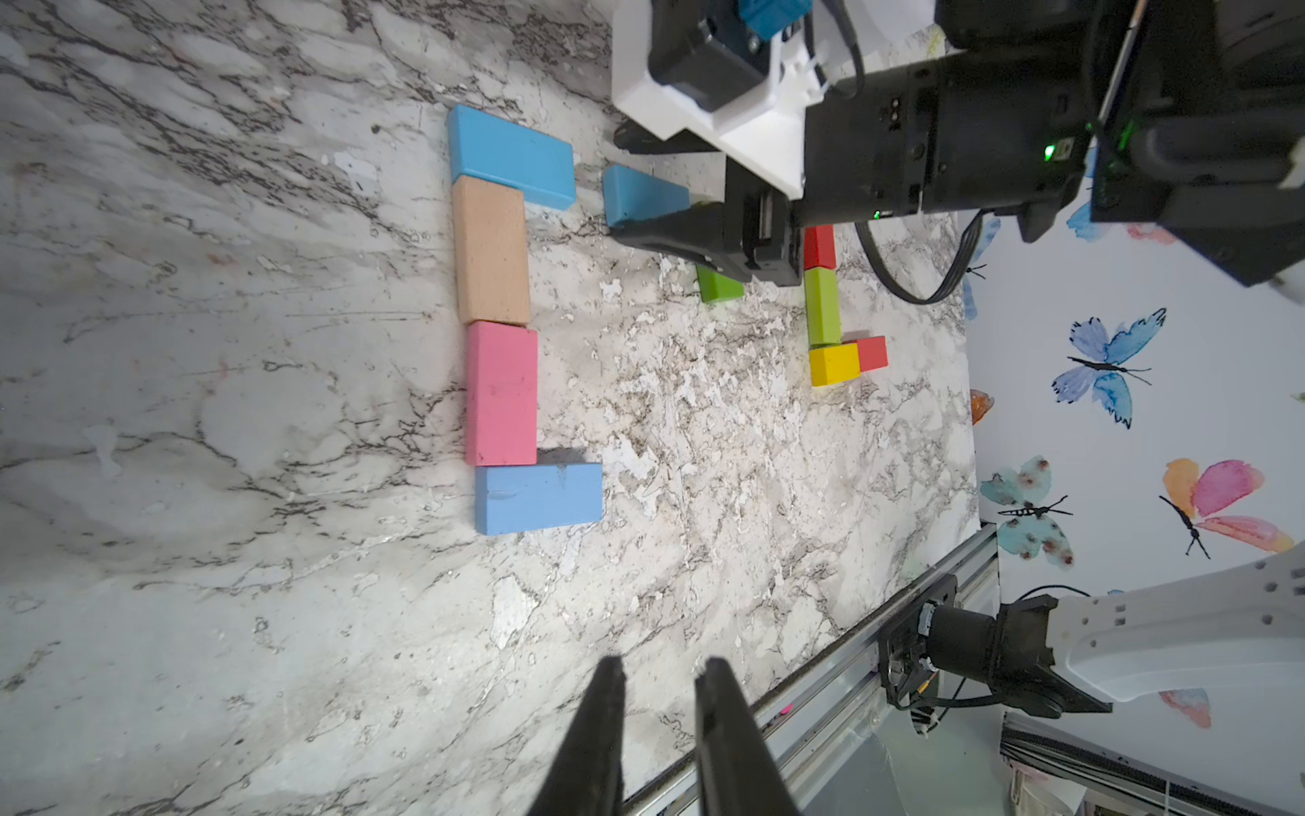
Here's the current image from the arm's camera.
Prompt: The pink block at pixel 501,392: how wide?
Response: ~0.030 metres

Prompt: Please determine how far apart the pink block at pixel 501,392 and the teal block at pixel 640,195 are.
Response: ~0.140 metres

